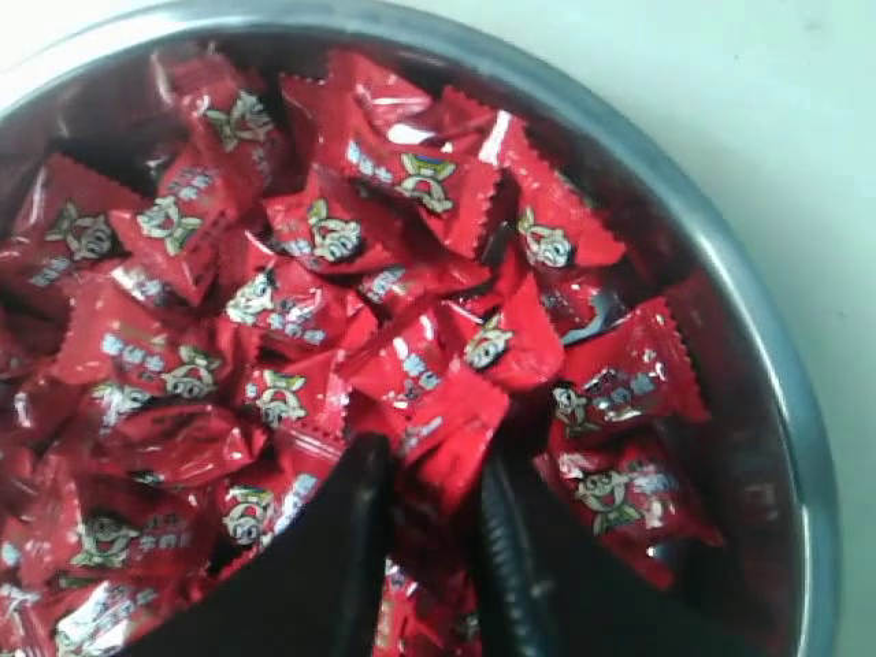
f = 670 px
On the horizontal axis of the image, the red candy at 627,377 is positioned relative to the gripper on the right.
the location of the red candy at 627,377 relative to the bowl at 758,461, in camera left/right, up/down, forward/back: 0.023m left, 0.016m up and 0.012m forward
